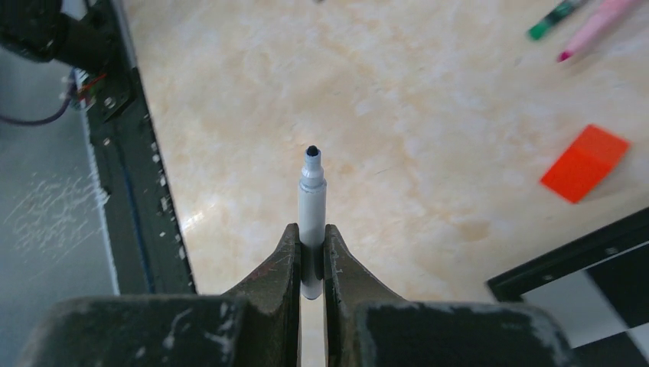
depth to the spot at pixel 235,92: 360 millimetres
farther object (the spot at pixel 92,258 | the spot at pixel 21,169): the spot at pixel 21,169
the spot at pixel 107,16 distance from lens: 483 millimetres
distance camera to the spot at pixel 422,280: 249 millimetres
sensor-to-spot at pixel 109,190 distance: 435 millimetres
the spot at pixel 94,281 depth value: 429 millimetres
